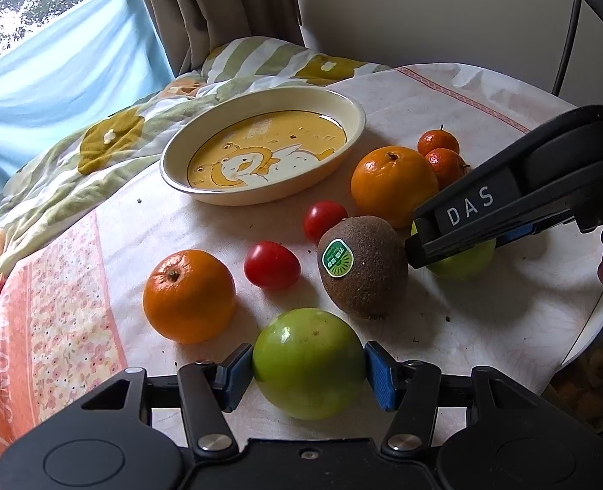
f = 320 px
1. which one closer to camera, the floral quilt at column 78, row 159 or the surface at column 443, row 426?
The surface at column 443, row 426.
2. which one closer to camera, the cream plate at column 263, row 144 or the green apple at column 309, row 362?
The green apple.
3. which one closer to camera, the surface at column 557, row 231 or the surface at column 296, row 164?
The surface at column 557, row 231.
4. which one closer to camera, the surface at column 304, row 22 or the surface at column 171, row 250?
The surface at column 171, row 250.
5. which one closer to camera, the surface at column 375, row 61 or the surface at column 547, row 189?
The surface at column 547, row 189.
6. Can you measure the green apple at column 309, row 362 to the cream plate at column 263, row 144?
25.6 centimeters.
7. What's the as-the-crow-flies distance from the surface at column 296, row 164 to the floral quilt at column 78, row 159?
90.0 centimeters.
